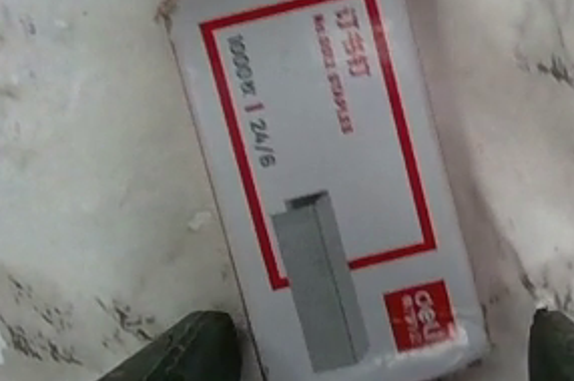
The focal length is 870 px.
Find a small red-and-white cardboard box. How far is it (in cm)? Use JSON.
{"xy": [290, 33], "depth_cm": 13.6}
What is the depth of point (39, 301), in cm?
15.1
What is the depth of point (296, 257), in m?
0.143
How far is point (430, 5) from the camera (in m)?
0.150
